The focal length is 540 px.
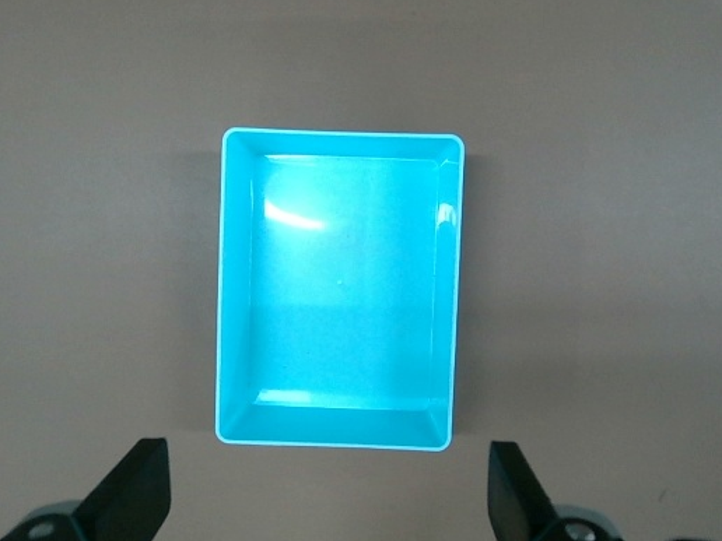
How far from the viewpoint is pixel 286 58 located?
0.633 meters

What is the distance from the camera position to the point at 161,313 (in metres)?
0.648

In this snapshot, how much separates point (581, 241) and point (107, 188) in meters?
0.567

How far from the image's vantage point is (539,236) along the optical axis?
2.110 ft

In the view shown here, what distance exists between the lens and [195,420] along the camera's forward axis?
0.654m

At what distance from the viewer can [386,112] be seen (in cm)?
63.6

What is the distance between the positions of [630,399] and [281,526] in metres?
0.451

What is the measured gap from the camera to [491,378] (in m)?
0.651

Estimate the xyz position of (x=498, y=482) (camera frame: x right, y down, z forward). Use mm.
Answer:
(35, 54, 138)

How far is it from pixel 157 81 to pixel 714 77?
0.658 m

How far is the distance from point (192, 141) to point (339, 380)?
333mm

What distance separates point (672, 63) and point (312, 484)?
661mm

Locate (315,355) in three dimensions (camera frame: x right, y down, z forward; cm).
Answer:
(-5.5, 10.2, 65.1)

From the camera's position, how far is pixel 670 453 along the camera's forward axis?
0.656 meters

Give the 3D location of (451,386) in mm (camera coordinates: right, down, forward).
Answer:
(92, 119, 555)

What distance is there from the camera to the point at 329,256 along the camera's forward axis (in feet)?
2.115

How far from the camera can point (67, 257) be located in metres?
0.644

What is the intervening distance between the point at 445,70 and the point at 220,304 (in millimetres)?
371
